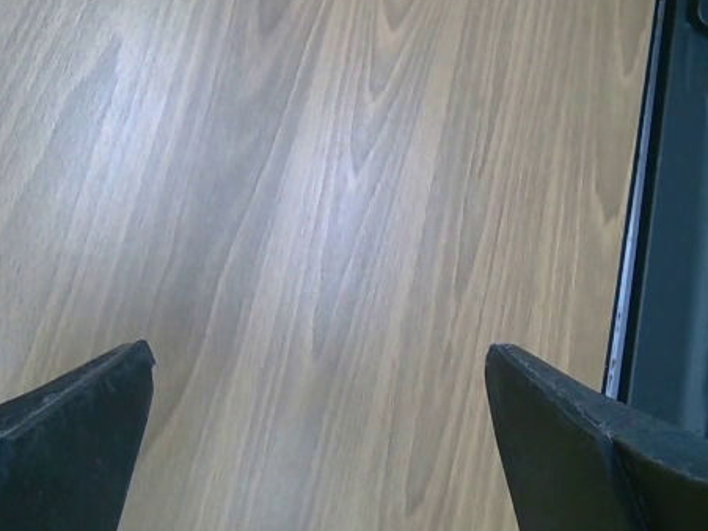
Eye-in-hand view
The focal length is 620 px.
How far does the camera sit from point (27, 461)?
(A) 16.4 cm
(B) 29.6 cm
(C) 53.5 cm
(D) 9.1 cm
(D)
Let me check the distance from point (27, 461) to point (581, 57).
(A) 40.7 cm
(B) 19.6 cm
(A)
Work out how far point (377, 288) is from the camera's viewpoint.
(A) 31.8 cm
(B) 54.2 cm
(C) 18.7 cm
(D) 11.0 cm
(A)
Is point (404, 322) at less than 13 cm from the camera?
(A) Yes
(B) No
(B)
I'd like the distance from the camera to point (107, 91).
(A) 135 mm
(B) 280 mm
(B)
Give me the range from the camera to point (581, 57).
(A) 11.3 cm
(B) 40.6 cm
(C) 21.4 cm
(B)
